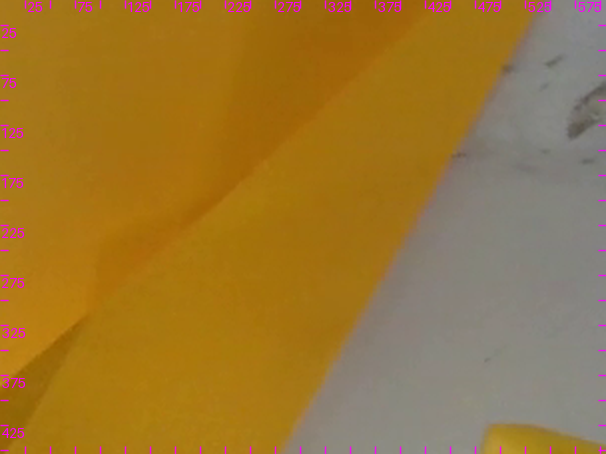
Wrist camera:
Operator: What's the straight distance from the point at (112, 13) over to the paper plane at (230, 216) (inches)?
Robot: 1.4 inches
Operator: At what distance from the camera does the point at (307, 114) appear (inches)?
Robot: 4.6 inches
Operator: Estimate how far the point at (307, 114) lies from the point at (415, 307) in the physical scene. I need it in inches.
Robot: 1.3 inches
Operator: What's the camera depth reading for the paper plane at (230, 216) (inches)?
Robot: 4.4 inches
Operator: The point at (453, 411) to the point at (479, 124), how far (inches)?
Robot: 1.8 inches
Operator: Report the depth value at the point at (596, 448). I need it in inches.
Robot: 3.4 inches
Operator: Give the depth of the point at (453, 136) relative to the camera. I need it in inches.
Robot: 4.6 inches
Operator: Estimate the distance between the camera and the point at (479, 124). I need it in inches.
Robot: 4.6 inches
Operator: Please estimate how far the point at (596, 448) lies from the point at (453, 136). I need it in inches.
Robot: 1.8 inches
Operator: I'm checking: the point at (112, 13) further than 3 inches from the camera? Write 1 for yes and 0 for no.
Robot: 1
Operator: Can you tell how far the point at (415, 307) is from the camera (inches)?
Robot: 4.8 inches
